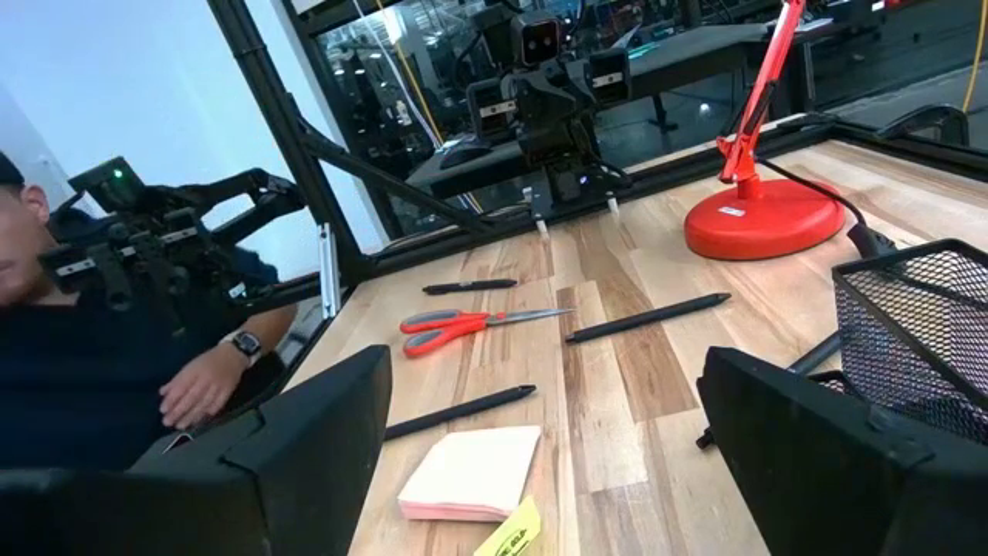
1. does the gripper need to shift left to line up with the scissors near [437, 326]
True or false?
True.
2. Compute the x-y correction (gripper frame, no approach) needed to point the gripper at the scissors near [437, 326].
Left 3.2 inches and down 7.2 inches.
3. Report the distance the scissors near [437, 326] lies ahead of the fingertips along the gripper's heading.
Approx. 15.6 inches.
